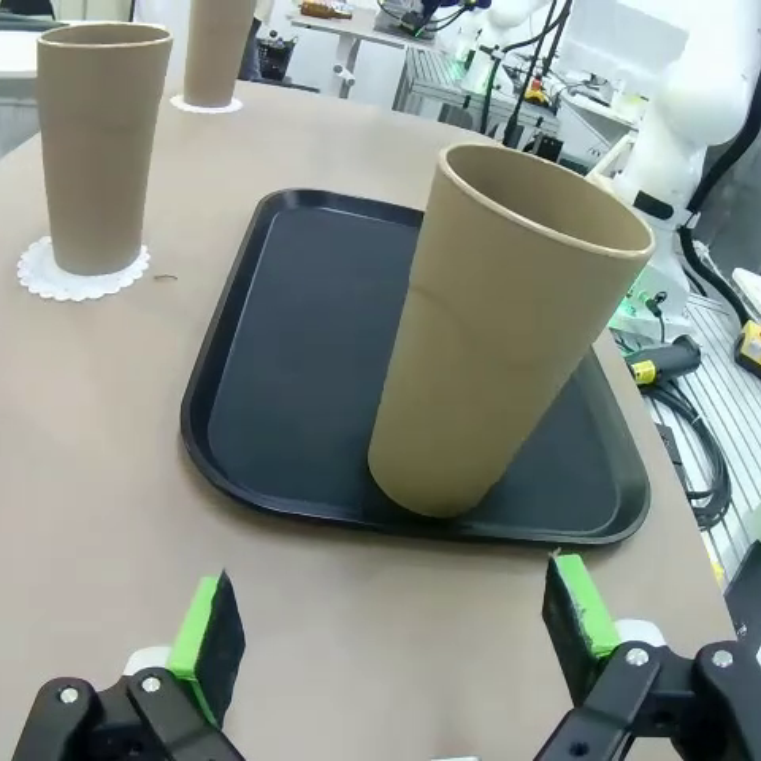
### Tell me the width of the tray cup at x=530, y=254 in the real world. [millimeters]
Around 71 mm

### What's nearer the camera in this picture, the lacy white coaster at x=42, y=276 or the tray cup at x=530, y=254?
The tray cup

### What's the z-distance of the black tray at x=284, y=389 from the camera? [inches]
Around 12.3 in

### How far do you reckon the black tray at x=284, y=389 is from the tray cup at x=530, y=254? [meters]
Around 0.185 m

